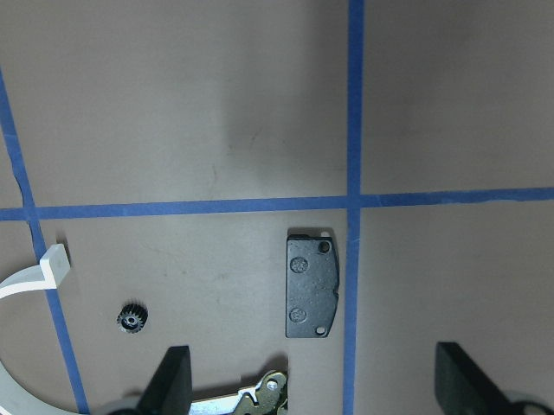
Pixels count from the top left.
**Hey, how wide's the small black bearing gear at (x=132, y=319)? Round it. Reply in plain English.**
To fit around the small black bearing gear at (x=132, y=319), the fingers should spread 2 centimetres.

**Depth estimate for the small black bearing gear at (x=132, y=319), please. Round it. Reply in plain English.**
The depth of the small black bearing gear at (x=132, y=319) is 33 centimetres.

